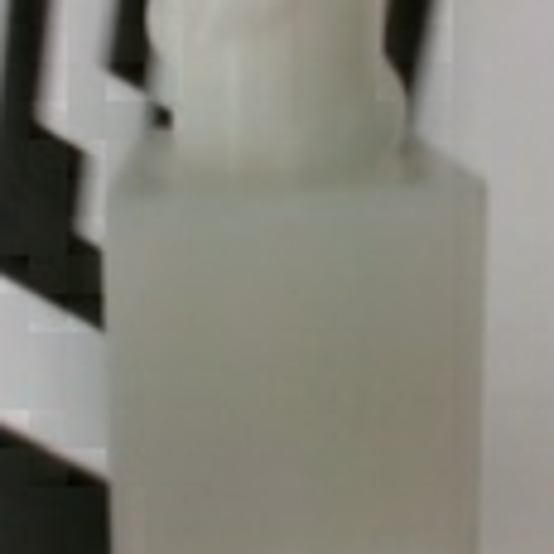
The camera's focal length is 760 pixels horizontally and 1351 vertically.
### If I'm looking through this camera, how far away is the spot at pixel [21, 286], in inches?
Looks like 3.6 inches.

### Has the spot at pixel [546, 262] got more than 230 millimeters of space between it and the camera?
No.

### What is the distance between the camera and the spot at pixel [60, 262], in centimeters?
The camera is 9.1 centimeters from the spot at pixel [60, 262].

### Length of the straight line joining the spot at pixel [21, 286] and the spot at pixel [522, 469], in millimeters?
Somewhere around 64 millimeters.

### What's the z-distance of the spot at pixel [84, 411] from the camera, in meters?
Maybe 0.094 meters.

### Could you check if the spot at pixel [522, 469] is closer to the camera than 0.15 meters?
Yes.

